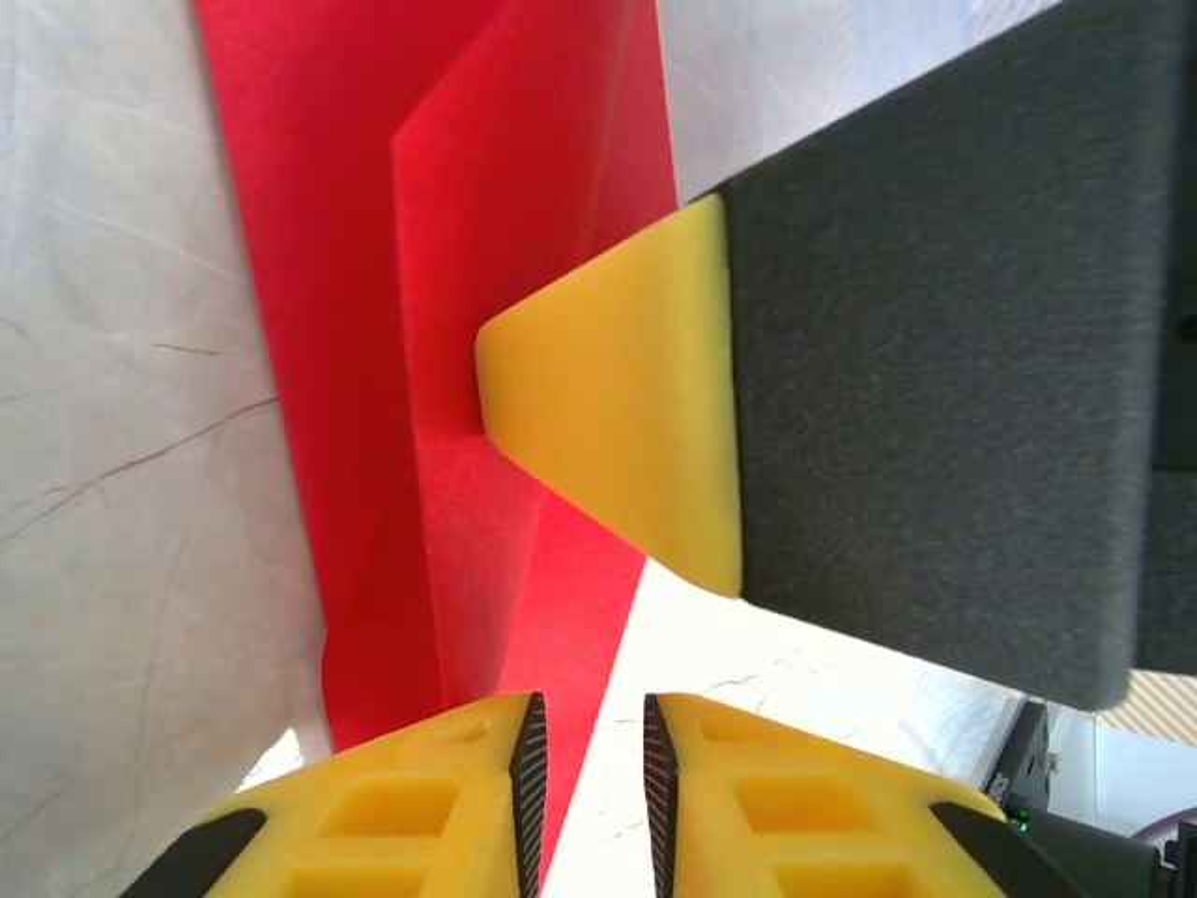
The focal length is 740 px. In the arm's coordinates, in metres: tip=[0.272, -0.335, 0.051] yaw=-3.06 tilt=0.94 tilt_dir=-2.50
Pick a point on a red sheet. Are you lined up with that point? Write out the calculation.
Red sheet: at (397, 223)
Where the gripper would land if it went straight down: (470, 689)
Error right in the image ≈ -0.013 m
Error up in the image ≈ 0.066 m
Image right, in the arm's axes = (cos(yaw), sin(yaw)) = (cos(-3.06), sin(-3.06)) = (-0.997, -0.082)
Image up, in the arm's axes = (-sin(yaw), cos(yaw)) = (0.082, -0.997)
Move = error right · image right + error up · image up = -0.013 · (-0.997, -0.082) + 0.066 · (0.082, -0.997) = (0.018, -0.065) m
Target = tip + move = (0.272, -0.335) + (0.018, -0.065) = (0.290, -0.400) m
Length of the move = √(0.018² + (-0.065)²) = 0.067 m
Lined up (within 0.02 m)? 0.067 ≥ 0.02, so no
